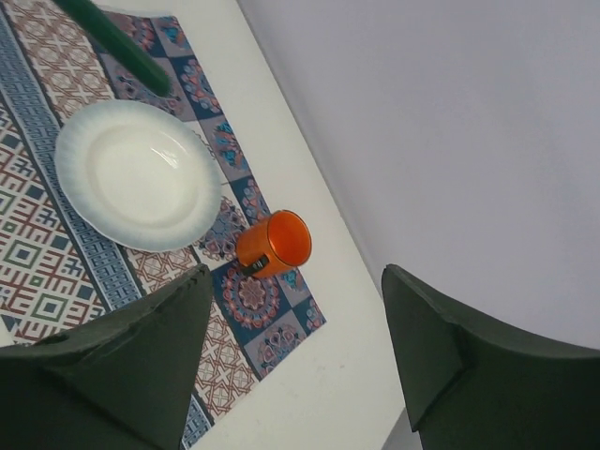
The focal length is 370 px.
Which way along the left-right axis of the frame is the hand from the orange cup?
right
Horizontally, is the cloth at (66, 276) to the left or right of the gripper in the frame?
left
Which way does the plate at (138, 173) need to move, left or right, to be horizontally centred in the photo?
right
